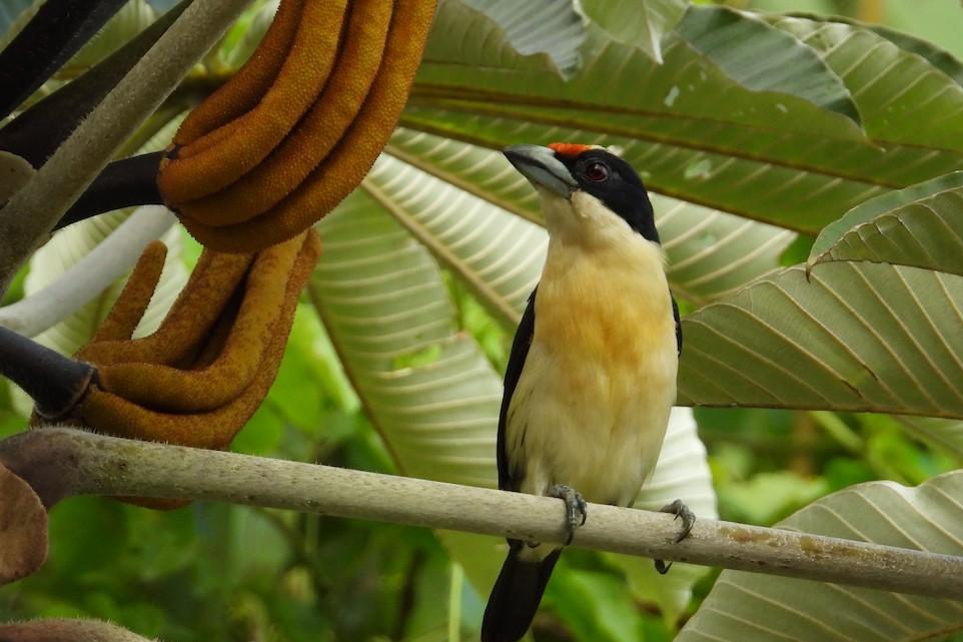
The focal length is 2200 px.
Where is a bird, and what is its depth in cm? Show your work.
Location: (585, 363)
Edge pixels: (521, 637), (611, 154)
Apparent size = √((611 − 521)² + (637 − 154)²) = 491 px
Real size ≈ 18.0 cm
Distance = focal length × real size / apparent size = 2200 × 18.0 / 491 = 80.7 cm
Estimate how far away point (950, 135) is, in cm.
65.8
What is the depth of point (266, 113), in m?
0.522
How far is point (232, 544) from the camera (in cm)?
88.1
